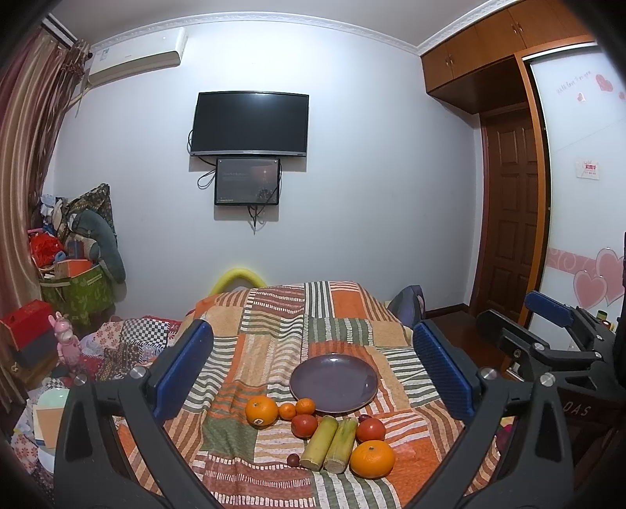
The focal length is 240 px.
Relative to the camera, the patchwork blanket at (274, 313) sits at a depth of 0.7 m.
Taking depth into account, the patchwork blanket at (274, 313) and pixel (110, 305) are 1.4 m apart.
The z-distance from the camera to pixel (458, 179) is 1.8 m.
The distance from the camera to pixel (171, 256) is 1.4 m.
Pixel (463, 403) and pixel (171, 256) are 1.7 m apart.
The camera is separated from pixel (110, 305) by 1.2 m.
